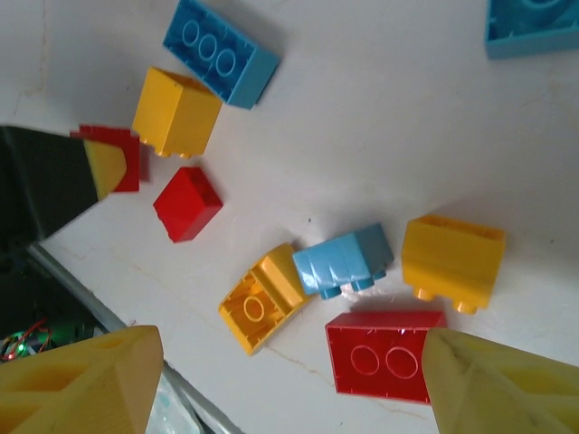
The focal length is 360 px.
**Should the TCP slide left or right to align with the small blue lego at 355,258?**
right

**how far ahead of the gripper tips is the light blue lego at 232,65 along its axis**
5.1 inches

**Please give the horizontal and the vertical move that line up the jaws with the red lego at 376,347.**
1.4 inches right; 1.7 inches down

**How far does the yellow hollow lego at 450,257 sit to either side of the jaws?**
2.1 inches right

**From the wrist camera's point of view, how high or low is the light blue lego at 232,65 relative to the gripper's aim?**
2.4 inches up

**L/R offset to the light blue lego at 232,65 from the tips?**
1.2 inches left

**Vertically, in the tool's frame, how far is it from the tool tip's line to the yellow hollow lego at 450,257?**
0.2 inches up

